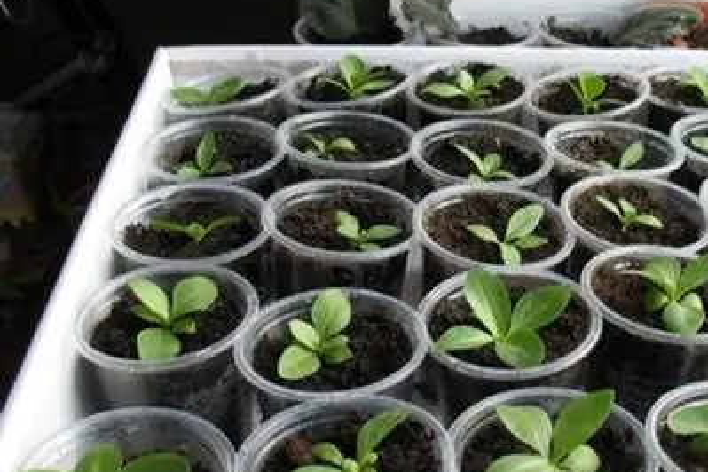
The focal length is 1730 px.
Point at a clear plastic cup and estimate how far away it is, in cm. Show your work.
Pixel: (314, 426)
Edges: (236, 462), (451, 444)
Span in pixels = √((451 − 236)² + (462 − 444)²) = 216 px
Physical span ≈ 7.2 cm
Depth = focal length × physical span / span in pixels = 1730 × 7.2 / 216 = 57.7 cm
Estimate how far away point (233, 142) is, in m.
0.749
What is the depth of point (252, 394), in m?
0.617
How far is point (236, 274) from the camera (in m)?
0.657
